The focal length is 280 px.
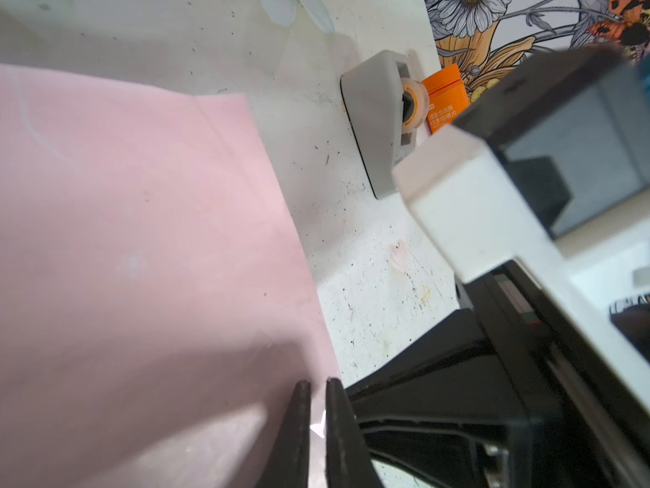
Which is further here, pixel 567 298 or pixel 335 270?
pixel 335 270

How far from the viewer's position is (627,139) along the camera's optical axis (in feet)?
0.182

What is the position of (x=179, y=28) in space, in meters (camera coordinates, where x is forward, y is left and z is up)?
(0.162, 0.086, 0.119)

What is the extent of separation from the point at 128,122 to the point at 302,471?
96 millimetres

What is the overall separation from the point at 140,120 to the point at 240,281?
0.167 ft

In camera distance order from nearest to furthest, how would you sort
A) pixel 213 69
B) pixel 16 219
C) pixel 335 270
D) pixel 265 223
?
pixel 16 219 → pixel 265 223 → pixel 213 69 → pixel 335 270

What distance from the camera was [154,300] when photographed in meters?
0.069

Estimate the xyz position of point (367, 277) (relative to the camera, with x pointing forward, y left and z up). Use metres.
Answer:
(0.259, -0.038, -0.028)

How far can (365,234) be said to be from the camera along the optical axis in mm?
264

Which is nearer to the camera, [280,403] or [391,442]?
[280,403]

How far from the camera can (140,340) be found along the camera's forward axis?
0.065 m

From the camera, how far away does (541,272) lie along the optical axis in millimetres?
67

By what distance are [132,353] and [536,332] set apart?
0.407ft

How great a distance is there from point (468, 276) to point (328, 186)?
0.177 metres

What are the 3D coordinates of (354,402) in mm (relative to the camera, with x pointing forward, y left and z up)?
(119, -12, -62)

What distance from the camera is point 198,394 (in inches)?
2.88

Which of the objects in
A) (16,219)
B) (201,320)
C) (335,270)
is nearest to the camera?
(16,219)

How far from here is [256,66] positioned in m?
0.200

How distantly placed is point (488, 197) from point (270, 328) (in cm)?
7.0

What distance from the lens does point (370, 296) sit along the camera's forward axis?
0.258 meters

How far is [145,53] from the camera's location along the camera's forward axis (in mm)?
147

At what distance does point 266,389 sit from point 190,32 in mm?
192

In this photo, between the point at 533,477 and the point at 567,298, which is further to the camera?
the point at 533,477
